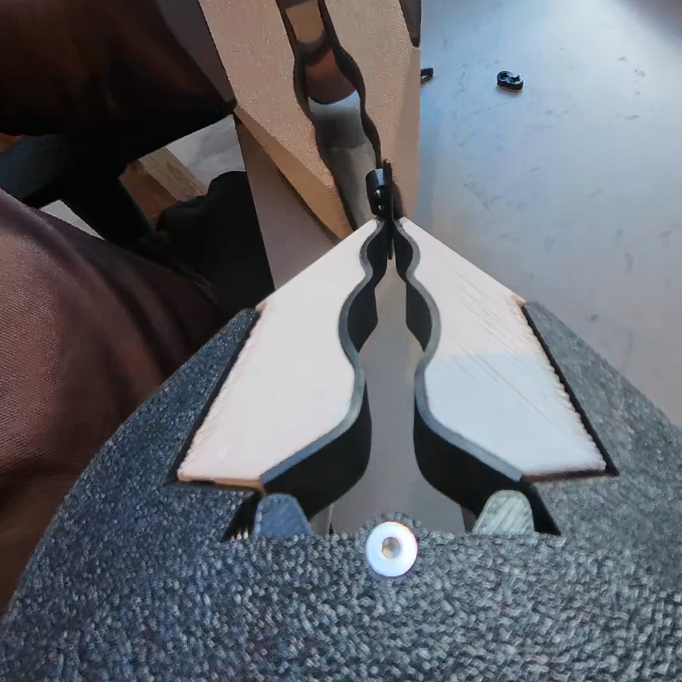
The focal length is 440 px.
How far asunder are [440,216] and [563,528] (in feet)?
0.539

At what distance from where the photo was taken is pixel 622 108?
0.597 ft

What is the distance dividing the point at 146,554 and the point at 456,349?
0.056 metres

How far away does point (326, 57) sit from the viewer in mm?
181

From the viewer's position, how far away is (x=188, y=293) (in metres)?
0.318

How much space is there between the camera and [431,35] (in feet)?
0.814

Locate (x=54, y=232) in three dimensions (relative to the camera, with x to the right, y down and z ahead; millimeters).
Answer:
(-158, -65, 263)

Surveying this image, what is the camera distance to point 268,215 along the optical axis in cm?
24.0

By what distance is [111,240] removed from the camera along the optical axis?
0.471m

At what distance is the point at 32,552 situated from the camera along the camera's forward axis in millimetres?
205

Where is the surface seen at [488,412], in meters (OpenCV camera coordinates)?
(0.025, 0.011, 0.073)

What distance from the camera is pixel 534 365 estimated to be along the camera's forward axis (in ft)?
0.262

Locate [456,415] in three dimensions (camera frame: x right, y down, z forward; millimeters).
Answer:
(20, 11, 74)

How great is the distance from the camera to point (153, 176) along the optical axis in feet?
3.111
